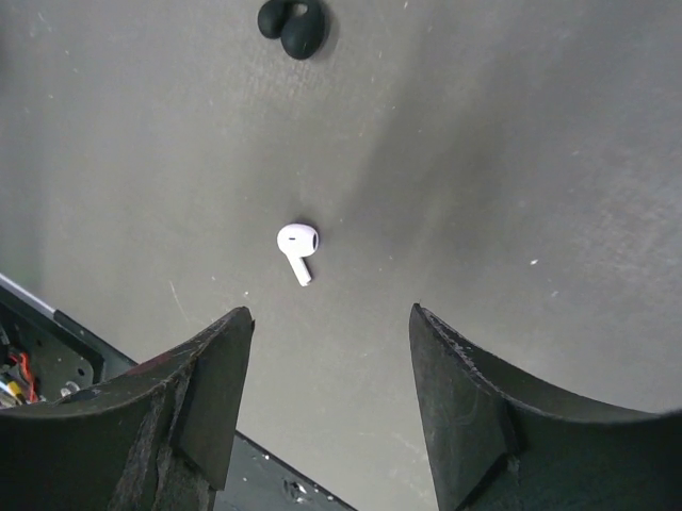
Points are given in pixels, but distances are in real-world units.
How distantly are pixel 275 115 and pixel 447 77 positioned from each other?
7.4cm

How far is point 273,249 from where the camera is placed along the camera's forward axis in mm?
210

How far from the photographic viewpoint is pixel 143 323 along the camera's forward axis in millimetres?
267

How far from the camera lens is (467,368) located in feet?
0.297

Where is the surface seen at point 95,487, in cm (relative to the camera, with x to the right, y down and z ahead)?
(-3.4, 3.2, 5.7)

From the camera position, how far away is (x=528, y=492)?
2.51 inches

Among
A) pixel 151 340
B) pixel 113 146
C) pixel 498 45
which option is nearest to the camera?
pixel 498 45

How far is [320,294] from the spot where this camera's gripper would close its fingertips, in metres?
0.060

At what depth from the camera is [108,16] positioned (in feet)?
0.640

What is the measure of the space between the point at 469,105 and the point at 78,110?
7.95 inches

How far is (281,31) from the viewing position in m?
0.162

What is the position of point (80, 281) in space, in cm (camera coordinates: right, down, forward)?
(-17.3, 1.5, 27.4)

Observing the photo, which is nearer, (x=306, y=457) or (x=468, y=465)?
(x=468, y=465)

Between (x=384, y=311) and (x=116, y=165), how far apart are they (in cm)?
16.4

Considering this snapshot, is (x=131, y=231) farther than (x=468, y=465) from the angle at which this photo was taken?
Yes

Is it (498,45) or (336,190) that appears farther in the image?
(336,190)

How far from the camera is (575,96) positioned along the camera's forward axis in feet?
0.464

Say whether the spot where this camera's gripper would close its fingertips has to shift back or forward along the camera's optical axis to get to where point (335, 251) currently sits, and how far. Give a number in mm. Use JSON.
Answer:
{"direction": "forward", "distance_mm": 48}

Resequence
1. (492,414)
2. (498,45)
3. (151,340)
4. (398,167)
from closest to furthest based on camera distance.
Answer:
(492,414) < (498,45) < (398,167) < (151,340)

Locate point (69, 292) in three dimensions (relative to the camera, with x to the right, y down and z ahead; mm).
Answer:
(-185, 23, 283)

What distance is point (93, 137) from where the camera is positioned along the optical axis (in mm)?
225

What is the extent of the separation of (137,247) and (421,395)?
0.622 feet

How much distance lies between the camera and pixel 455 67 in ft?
0.497

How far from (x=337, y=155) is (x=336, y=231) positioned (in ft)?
0.113

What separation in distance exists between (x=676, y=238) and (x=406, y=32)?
0.122m

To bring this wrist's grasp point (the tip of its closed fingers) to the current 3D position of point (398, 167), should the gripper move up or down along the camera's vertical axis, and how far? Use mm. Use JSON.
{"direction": "up", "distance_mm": 58}

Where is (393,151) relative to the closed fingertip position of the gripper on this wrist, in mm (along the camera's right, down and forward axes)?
(25, -64, 22)
